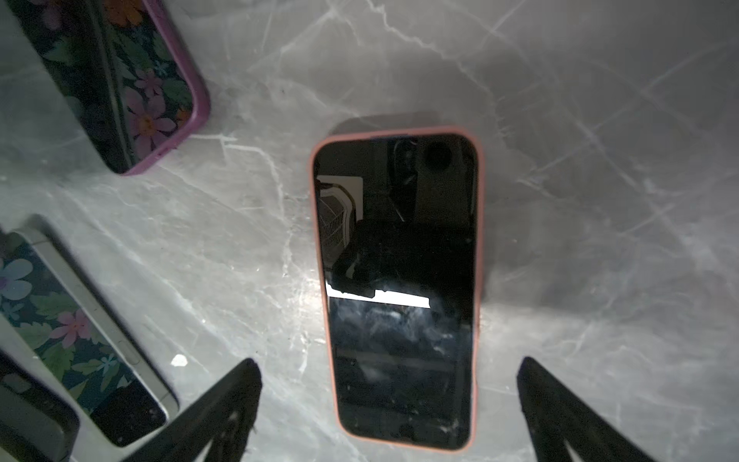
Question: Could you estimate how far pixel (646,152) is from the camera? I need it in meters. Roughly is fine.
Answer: 0.10m

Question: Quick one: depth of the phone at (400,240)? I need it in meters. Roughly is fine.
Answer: 0.11m

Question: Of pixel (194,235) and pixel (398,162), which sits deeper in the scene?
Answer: pixel (194,235)

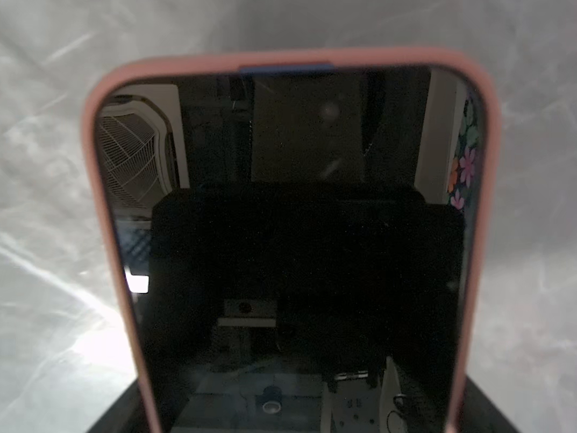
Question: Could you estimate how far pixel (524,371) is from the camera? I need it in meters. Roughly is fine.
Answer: 0.14m

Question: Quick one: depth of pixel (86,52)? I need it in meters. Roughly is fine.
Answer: 0.10m

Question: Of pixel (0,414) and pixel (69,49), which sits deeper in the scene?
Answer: pixel (0,414)

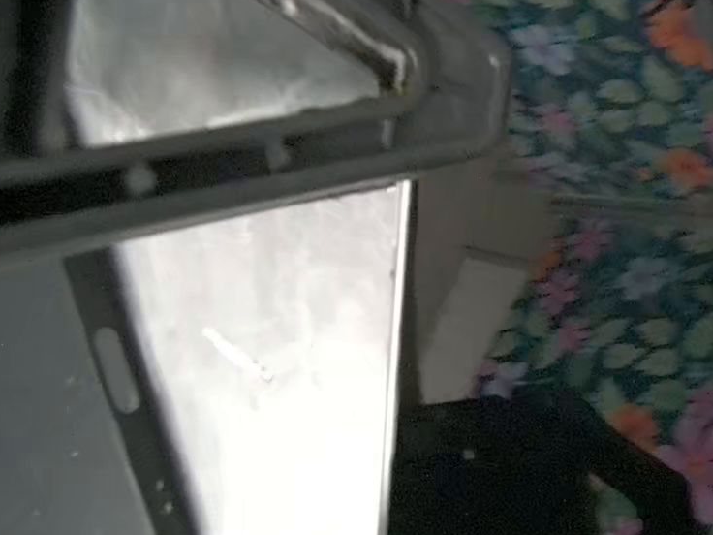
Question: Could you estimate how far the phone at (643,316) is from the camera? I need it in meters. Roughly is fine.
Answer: 0.11m

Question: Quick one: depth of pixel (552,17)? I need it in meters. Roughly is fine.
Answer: 0.12m

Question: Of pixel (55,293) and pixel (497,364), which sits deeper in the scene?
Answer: pixel (55,293)

